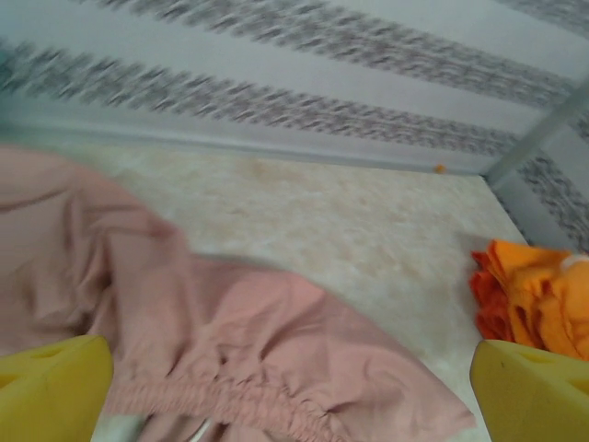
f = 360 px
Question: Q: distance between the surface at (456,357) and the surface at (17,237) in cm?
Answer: About 52.6 cm, straight-line.

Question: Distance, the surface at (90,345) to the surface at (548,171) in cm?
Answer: About 90.7 cm apart.

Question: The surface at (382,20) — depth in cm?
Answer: The camera is 49.2 cm from the surface at (382,20).

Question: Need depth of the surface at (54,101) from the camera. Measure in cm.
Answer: Roughly 47.4 cm.

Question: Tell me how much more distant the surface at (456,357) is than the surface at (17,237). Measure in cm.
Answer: The surface at (456,357) sits 20.0 cm further back.

